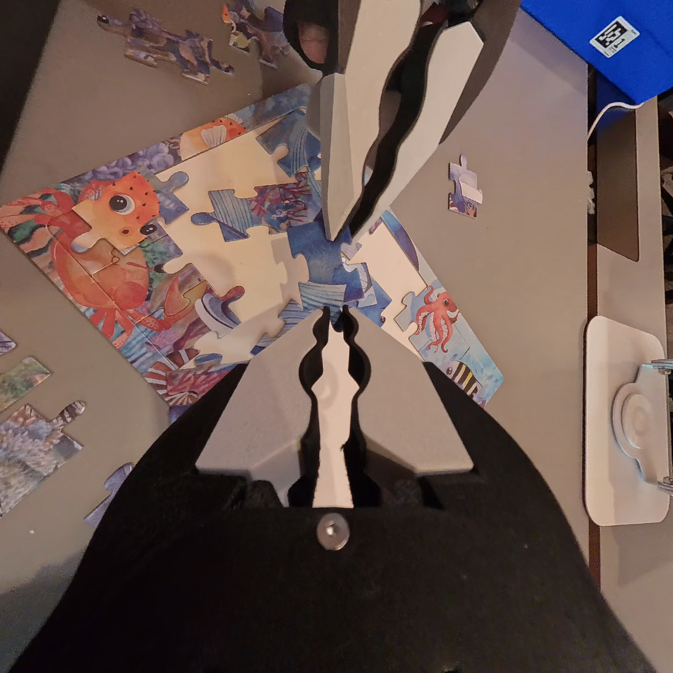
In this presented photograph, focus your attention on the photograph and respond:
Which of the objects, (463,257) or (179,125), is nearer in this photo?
(179,125)

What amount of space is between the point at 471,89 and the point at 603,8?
1.291 feet

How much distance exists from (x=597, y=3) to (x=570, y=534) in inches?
21.50

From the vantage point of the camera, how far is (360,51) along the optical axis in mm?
105

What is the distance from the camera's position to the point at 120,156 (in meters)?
0.168

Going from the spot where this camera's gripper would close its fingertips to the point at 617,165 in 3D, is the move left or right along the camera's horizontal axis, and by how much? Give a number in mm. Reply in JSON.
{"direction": "right", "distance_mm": 381}

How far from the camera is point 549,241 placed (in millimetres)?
313

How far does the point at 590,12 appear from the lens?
0.324 meters

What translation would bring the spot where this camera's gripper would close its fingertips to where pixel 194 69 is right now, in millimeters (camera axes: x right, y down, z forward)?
(-95, -163, 36)

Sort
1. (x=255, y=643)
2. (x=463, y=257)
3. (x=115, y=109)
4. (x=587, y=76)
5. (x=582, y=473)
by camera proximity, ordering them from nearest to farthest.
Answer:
(x=255, y=643)
(x=115, y=109)
(x=463, y=257)
(x=582, y=473)
(x=587, y=76)

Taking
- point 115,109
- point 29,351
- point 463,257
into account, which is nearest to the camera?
point 29,351

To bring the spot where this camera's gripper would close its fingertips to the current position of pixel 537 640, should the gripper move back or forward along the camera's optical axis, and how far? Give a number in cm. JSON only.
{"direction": "back", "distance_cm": 11.4}

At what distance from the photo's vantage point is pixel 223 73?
0.195m

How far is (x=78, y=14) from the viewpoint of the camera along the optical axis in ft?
0.545

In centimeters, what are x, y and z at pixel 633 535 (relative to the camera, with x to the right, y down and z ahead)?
(33.4, 22.4, 31.8)

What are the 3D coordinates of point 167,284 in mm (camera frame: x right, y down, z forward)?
(-102, -31, 171)

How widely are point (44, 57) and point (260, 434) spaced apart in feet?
0.813

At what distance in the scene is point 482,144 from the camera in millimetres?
287

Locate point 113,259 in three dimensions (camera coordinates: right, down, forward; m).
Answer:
(-0.128, -0.044, 0.162)

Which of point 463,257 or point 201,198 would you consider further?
point 463,257

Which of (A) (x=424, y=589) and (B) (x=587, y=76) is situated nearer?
(A) (x=424, y=589)

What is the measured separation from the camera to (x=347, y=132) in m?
0.119

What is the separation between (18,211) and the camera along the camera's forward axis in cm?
14.7

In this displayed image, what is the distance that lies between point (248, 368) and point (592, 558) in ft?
1.357

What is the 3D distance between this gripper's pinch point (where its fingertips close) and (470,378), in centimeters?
16.4

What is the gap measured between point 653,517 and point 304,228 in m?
0.504

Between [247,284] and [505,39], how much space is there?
0.181 m
